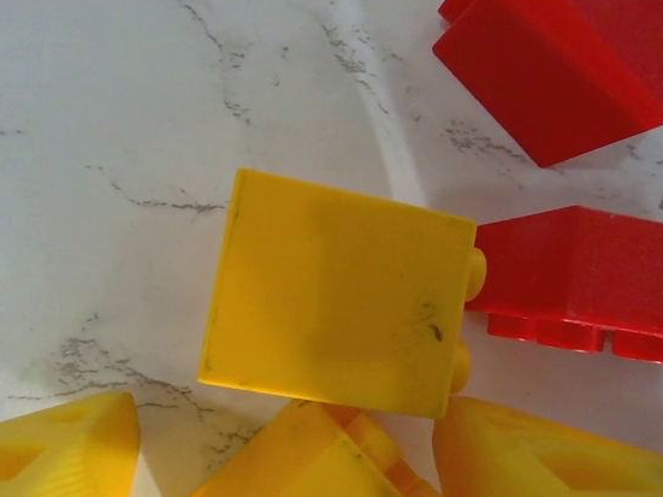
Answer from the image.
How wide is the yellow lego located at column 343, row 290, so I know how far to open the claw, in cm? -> About 3.7 cm
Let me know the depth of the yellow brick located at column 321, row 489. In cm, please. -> About 7.1 cm
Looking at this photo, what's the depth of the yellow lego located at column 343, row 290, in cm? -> About 7.0 cm
